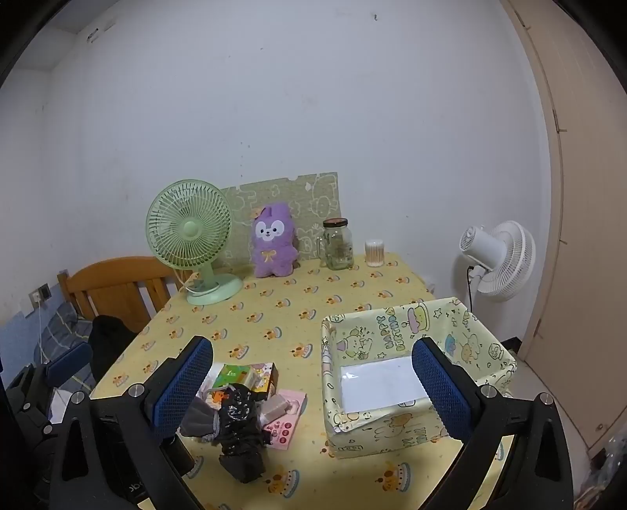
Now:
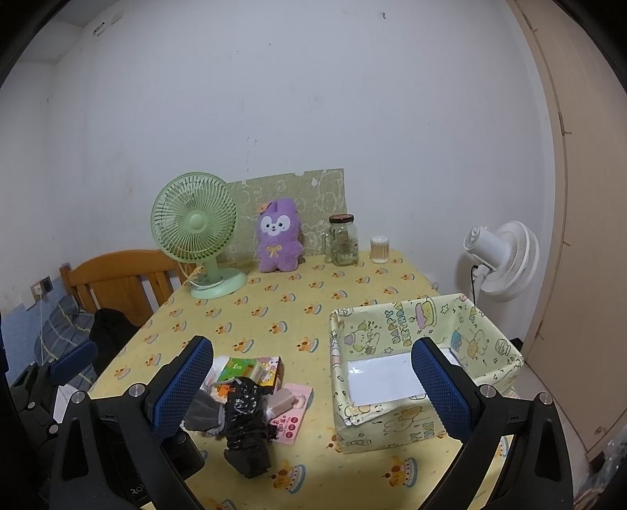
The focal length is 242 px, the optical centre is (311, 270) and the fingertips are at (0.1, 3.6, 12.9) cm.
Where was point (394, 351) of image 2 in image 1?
[388, 356]
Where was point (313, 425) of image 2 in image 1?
[307, 430]
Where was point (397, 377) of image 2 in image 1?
[391, 381]
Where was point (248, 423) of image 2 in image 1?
[242, 429]
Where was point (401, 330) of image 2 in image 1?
[394, 335]
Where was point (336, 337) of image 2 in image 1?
[326, 344]
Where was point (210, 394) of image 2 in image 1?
[205, 400]
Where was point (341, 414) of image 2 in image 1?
[330, 422]
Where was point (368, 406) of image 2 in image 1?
[357, 413]
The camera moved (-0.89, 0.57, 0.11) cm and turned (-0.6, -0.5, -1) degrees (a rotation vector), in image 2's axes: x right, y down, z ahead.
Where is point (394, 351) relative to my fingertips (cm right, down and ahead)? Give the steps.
Same point in image 1: (388, 356)
Lens distortion: small
With the camera's turn undone = (388, 356) rotated by (0.6, 0.5, 1) degrees = (389, 355)
Parallax in x = 389 - 394 = -5 px, too small to triangulate
Depth by eye ≈ 31.7 cm
Right of the camera ≈ 11.8 cm
Down from the camera ≈ 11.5 cm
From the fingertips = (right, down, depth) - fingertips = (11.8, 11.5, 31.7) - (0.1, 3.6, 12.9) = (11.7, 7.9, 18.8) cm
If I closed now, would that point be between the fingertips? no
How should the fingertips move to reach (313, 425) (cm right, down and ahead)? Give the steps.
Same point in image 1: (307, 430)
Lens distortion: too large to triangulate
Depth by eye ≈ 24.8 cm
Right of the camera ≈ 0.2 cm
Down from the camera ≈ 18.5 cm
From the fingertips = (right, down, depth) - fingertips = (0.2, 18.5, 24.8) - (0.1, 3.6, 12.9) = (0.1, 14.9, 11.9) cm
If I closed now, would that point be between the fingertips? no
